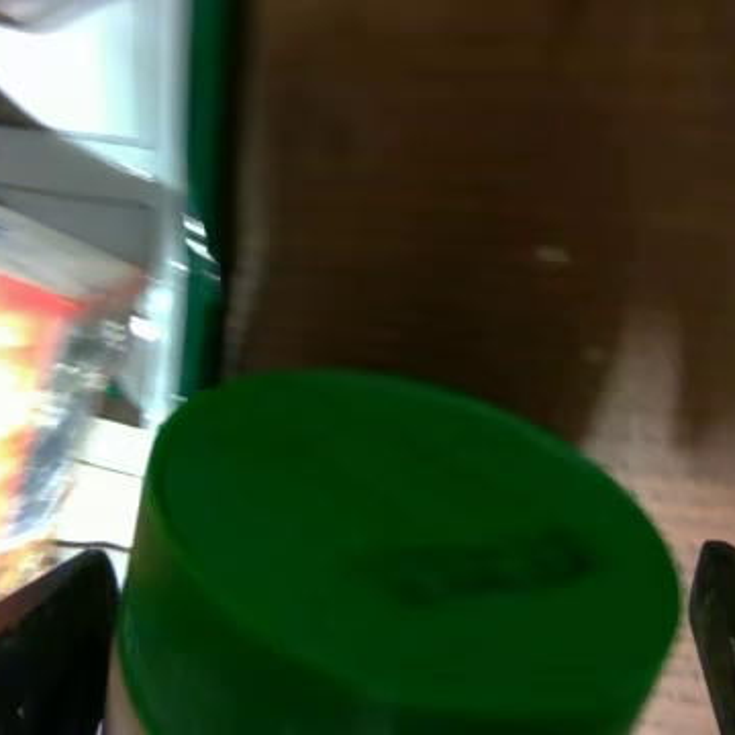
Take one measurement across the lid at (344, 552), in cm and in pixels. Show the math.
Actual size ≈ 5.8 cm
Edges: (135, 553), (666, 551)
Size in pixels = √((666 - 135)² + (553 - 551)²) = 531 px
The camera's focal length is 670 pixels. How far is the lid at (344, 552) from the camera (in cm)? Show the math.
Distance = focal length · actual size / size in pixels = 670 · 5.8 / 531 = 7.3 cm
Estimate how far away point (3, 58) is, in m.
0.094
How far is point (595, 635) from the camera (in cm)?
6.6
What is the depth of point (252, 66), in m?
0.102
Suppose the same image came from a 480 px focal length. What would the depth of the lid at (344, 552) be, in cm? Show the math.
Distance = focal length · actual size / size in pixels = 480 · 5.8 / 531 = 5.2 cm
